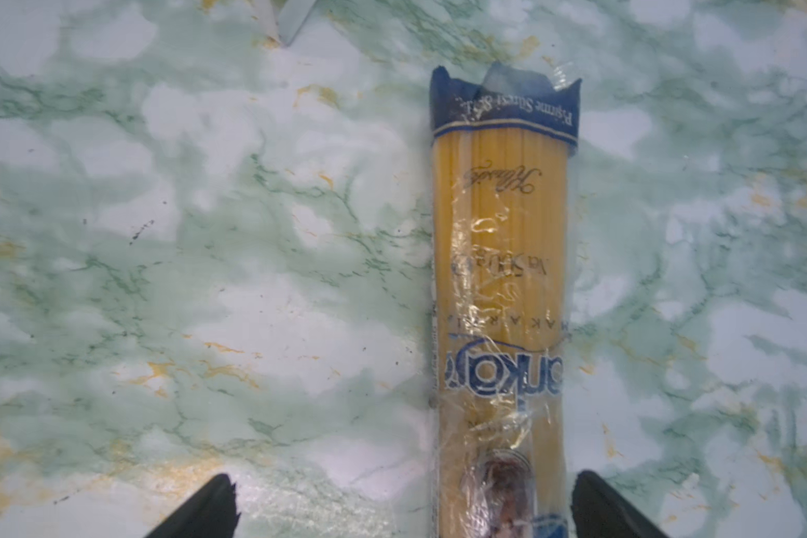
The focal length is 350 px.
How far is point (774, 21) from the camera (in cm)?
21.6
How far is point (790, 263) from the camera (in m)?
0.206
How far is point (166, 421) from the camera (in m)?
0.163
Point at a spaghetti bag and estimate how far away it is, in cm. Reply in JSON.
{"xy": [505, 123], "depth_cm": 15.5}
